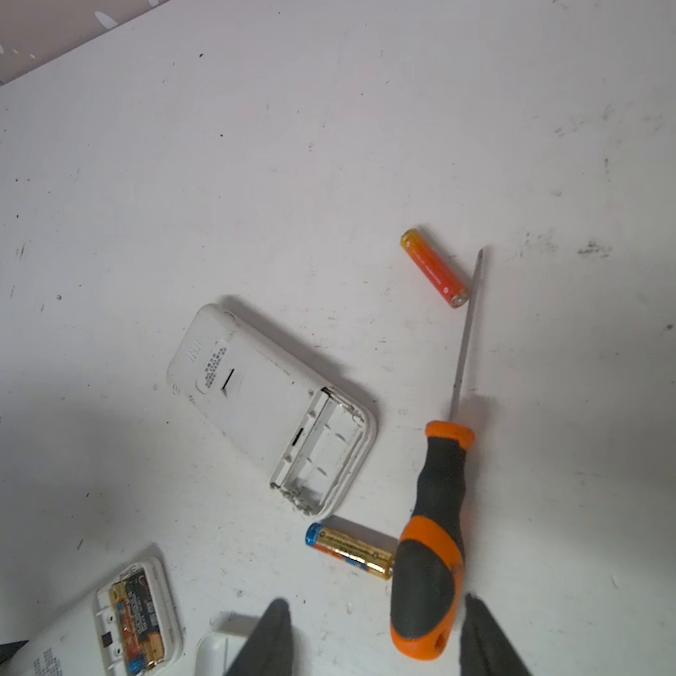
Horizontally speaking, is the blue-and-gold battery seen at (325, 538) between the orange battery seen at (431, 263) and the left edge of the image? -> yes
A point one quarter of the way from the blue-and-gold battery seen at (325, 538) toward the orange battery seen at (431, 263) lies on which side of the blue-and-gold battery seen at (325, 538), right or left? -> right
